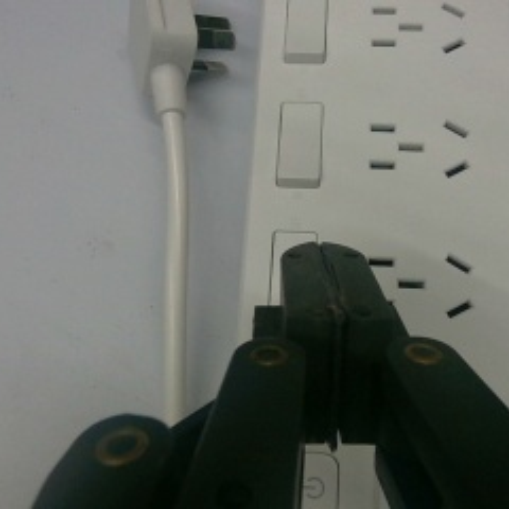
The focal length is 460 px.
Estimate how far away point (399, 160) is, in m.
0.145
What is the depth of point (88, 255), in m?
0.171
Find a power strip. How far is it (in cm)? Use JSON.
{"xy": [387, 174], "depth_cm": 14.4}
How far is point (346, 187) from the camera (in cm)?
14.4
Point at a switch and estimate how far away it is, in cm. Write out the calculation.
Pixel: (300, 143)
Endpoints: (278, 145), (321, 145)
Size in pixels = 321 - 278 = 43 px
Physical size ≈ 1.4 cm
Distance = focal length · physical size / size in pixels = 460 · 1.4 / 43 = 15.0 cm
